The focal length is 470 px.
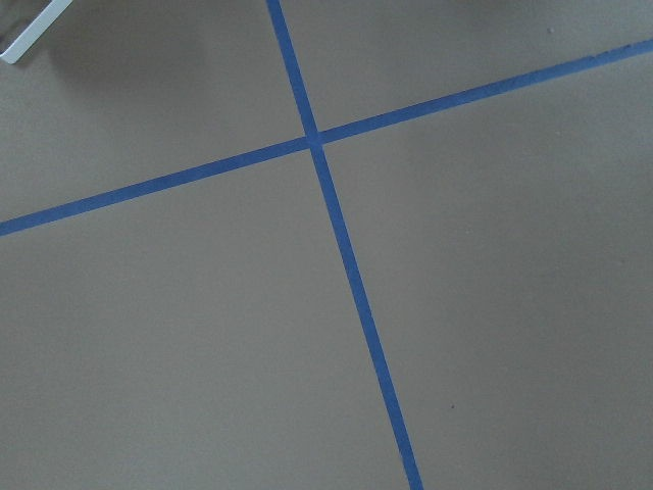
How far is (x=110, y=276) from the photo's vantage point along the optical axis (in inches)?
14.81

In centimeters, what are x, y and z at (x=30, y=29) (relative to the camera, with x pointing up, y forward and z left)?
(16.8, 36.2, 22.8)

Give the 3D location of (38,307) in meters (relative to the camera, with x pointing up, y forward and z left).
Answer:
(-0.048, 0.374, 0.228)

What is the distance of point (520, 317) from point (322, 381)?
16.9 centimetres

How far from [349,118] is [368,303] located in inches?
5.91

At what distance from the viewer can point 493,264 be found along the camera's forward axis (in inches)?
15.19

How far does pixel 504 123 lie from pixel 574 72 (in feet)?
0.24

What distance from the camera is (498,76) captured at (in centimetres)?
38.6

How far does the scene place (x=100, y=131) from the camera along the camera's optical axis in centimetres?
37.6

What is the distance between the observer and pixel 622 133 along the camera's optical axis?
0.39 m

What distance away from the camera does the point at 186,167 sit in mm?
378

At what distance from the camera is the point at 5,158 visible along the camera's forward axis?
0.37m

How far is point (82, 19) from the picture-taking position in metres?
0.38

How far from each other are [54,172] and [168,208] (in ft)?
0.31

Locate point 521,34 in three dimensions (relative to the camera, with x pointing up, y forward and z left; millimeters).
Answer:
(174, 387, -160)

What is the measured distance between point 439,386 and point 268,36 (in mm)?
314

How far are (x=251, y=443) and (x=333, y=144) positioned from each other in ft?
0.82

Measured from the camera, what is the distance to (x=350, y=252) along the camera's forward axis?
1.253 ft
